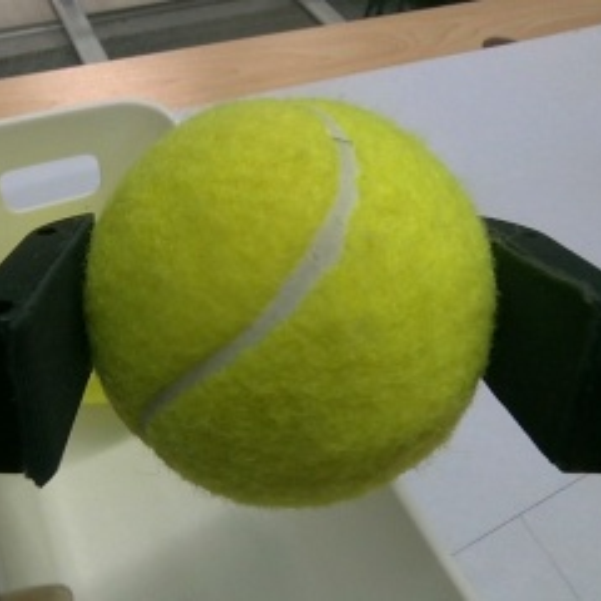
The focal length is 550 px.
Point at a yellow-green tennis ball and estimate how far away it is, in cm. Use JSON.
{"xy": [291, 289], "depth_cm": 7.3}
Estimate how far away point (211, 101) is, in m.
0.411
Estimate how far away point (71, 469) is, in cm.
21.8
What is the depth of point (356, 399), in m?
0.075
